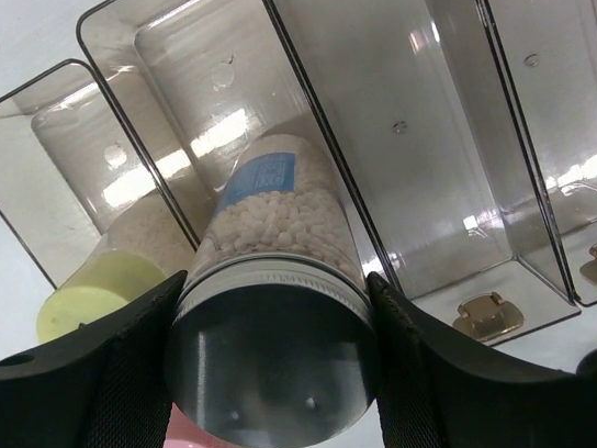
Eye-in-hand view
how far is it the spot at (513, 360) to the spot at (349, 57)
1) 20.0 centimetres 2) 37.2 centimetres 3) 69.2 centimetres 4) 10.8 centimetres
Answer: 1
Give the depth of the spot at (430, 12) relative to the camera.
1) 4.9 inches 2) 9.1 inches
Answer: 2
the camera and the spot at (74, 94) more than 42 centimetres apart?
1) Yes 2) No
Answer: 2
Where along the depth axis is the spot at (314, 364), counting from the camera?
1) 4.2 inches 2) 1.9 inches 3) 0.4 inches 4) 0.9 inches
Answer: 1
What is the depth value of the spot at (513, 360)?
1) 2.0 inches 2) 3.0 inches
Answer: 2
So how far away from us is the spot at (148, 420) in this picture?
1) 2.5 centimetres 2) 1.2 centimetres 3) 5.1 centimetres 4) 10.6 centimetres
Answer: 4
